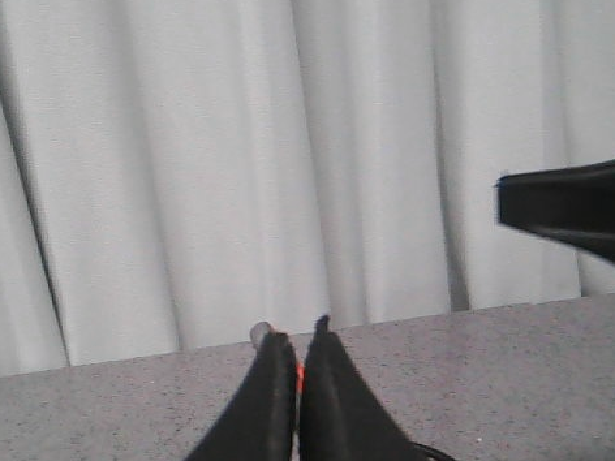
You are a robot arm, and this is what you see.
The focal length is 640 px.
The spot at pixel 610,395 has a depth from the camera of 55.1 cm.
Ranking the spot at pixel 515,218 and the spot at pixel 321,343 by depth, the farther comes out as the spot at pixel 515,218.
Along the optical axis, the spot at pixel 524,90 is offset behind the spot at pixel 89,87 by 8.3 cm.
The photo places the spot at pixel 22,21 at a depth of 51.3 cm.
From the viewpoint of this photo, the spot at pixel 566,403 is 54.4 cm away.
